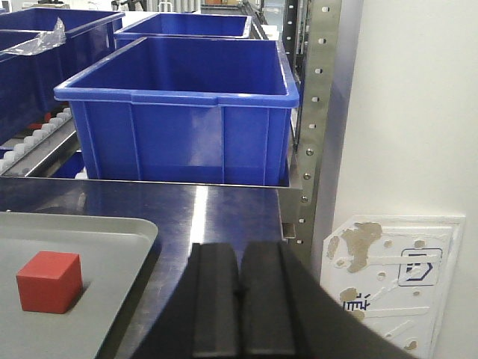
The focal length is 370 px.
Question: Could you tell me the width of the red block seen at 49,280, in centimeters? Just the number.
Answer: 5.2

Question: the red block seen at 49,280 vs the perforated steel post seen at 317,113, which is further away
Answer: perforated steel post

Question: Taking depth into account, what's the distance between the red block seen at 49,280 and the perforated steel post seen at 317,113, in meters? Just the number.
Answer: 0.516

